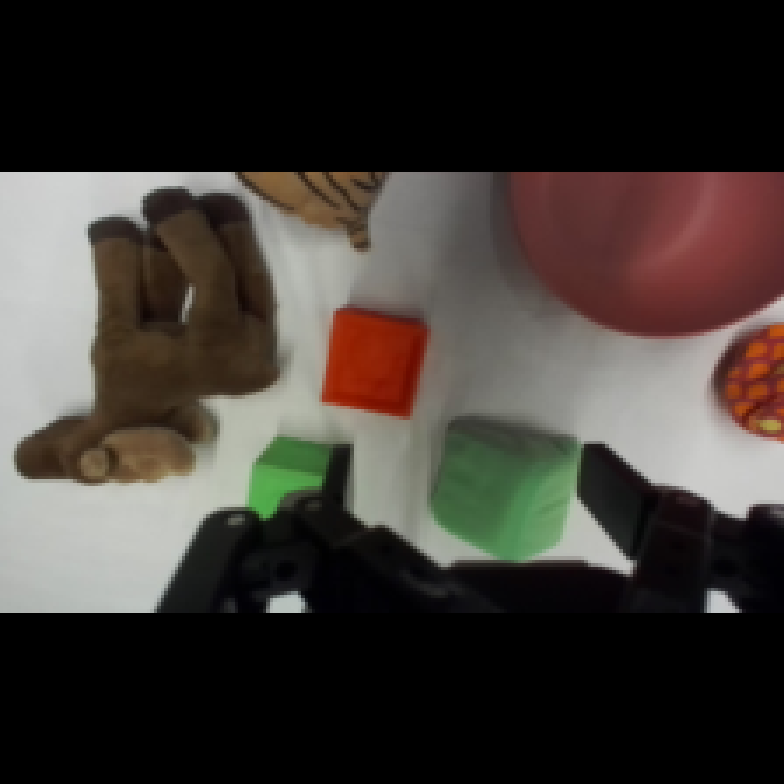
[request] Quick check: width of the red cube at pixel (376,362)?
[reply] 54 mm
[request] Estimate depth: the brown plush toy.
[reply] 256 mm
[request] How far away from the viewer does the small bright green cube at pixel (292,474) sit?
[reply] 267 mm
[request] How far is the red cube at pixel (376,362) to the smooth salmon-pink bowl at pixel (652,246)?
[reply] 195 mm
